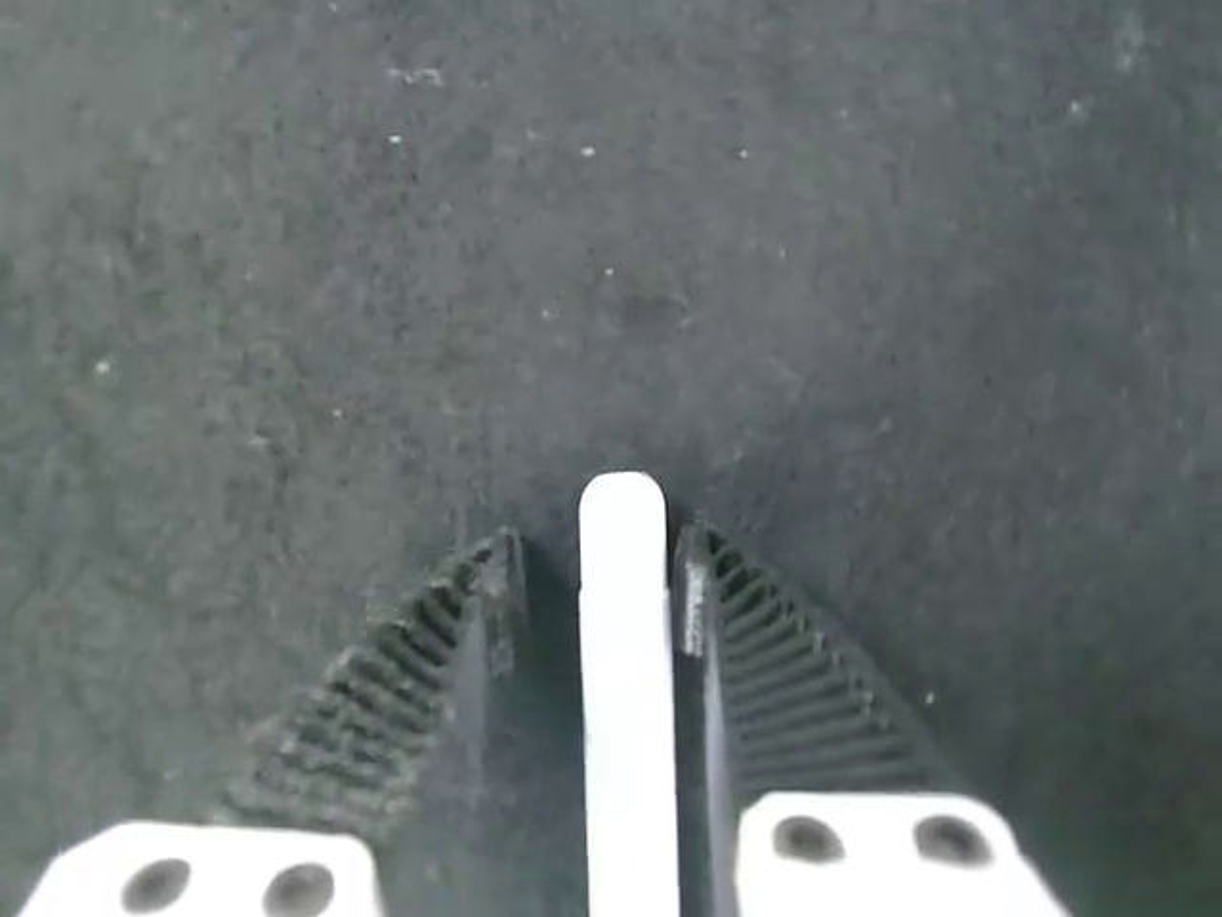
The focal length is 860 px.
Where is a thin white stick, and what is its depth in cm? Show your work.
Position in the image: (625, 669)
Edge pixels: (583, 696), (673, 693)
Size in pixels = sqrt((673 - 583)^2 + (696 - 693)^2) = 90 px
Physical size: about 1.2 cm
Depth = focal length * physical size / size in pixels = 860 * 1.2 / 90 = 11.5 cm
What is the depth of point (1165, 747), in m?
0.12
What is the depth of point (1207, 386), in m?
0.12
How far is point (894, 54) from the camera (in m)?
0.11
